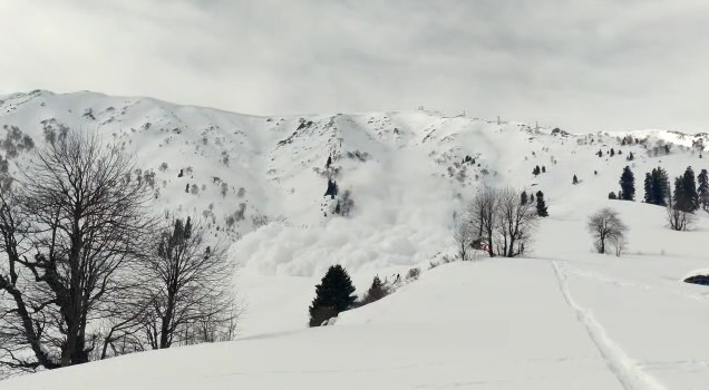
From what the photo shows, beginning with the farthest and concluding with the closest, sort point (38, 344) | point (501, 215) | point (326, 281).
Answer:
point (501, 215) > point (326, 281) > point (38, 344)

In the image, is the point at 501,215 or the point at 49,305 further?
the point at 501,215

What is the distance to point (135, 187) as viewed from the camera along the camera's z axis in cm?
1608

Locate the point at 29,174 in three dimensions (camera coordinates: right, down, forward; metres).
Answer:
(-12.07, -0.77, 16.64)

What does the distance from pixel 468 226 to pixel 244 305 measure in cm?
3155

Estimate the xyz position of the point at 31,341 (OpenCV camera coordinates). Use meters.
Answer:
(-9.61, 4.36, 13.34)

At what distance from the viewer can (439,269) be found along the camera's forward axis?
44031 millimetres

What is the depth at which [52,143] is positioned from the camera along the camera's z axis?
51.1 ft

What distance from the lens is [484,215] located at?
56469 mm

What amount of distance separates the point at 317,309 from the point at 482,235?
82.0 ft

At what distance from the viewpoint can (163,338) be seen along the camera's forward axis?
2255 cm

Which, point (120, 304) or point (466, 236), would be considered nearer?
point (120, 304)

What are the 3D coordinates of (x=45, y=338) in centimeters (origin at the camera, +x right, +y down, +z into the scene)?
(-1002, 464, 1452)

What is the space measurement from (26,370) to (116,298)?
370 centimetres

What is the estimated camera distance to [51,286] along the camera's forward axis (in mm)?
13977

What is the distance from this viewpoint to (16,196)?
47.5ft

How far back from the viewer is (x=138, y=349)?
22.9 meters

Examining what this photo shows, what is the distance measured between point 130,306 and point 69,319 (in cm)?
320

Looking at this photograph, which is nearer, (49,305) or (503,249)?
(49,305)

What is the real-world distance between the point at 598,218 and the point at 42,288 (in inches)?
2704

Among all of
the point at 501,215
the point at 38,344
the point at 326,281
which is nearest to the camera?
the point at 38,344

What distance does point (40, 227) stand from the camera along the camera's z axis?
16547 millimetres

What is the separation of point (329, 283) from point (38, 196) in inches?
1324
